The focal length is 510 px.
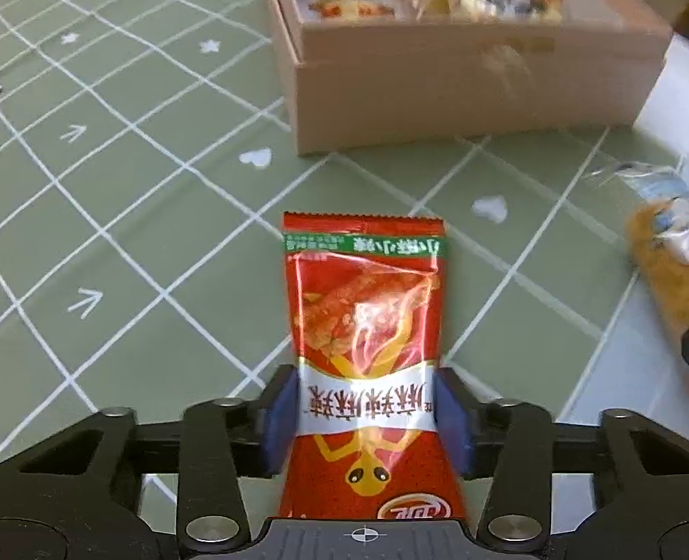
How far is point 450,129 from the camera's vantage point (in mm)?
242

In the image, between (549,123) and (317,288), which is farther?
(549,123)

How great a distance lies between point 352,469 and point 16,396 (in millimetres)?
133

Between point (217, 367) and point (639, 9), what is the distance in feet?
0.94

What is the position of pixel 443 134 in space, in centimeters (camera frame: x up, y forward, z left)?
(7.2, 24.3, -4.9)

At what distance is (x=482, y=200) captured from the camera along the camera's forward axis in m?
0.23

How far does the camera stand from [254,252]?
0.21 metres

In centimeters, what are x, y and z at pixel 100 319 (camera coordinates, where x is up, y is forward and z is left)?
(-1.6, 18.8, 9.7)

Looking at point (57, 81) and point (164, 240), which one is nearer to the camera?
point (164, 240)

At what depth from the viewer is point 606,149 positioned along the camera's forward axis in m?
0.25

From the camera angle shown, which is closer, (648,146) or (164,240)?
(164,240)

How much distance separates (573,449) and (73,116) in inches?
11.14

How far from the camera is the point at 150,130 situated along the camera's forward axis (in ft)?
0.80

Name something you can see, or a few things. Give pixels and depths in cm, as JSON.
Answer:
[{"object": "red foil snack packet", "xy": [365, 352], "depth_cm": 15.8}]

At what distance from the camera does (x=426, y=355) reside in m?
0.16

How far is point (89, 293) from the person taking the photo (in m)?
0.19

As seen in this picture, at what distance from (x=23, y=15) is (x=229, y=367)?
35.5 centimetres

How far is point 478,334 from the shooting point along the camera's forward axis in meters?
0.19
